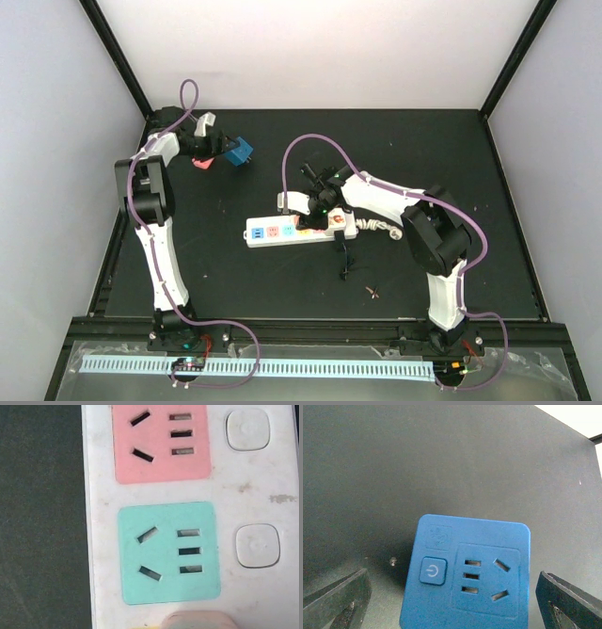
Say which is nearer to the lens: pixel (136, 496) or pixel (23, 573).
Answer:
Pixel (136, 496).
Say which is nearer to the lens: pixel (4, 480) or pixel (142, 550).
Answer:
Pixel (142, 550).
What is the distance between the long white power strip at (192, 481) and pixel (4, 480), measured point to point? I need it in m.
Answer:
About 0.087 m.
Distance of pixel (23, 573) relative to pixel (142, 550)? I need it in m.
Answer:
About 0.062 m.
